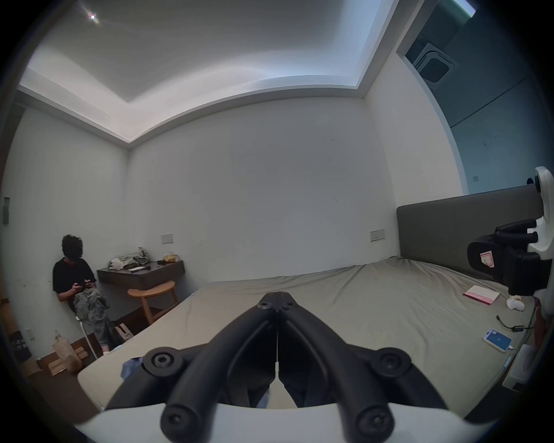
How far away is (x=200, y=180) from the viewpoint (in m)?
1.539

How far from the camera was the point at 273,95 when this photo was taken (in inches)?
56.26

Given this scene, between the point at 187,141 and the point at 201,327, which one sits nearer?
the point at 201,327

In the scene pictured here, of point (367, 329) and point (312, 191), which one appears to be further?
point (312, 191)

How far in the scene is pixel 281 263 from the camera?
4.846 ft

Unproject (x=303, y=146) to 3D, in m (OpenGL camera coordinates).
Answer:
(0.253, 0.741, -1.479)

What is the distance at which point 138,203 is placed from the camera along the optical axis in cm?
159.4

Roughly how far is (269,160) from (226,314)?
1336 millimetres

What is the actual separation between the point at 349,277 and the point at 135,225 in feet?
8.080

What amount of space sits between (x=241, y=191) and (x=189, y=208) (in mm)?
600

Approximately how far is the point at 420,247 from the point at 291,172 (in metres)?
1.353

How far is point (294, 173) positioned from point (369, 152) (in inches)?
33.55

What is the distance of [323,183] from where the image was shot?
1463 millimetres

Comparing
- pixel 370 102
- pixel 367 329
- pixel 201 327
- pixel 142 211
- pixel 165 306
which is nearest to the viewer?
pixel 367 329

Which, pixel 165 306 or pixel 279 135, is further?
pixel 279 135

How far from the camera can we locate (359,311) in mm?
689

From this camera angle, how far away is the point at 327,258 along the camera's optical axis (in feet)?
4.760

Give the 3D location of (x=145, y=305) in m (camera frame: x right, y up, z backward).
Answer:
(-0.976, -0.621, -0.854)

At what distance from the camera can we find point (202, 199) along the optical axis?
5.031 feet

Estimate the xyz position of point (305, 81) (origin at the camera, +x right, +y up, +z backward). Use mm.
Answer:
(316, 1589, -1389)

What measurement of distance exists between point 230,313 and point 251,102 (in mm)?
1989

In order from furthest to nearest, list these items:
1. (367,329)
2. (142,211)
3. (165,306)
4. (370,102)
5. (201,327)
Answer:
(142,211) > (370,102) > (165,306) > (201,327) > (367,329)

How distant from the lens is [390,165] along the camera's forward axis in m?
1.385
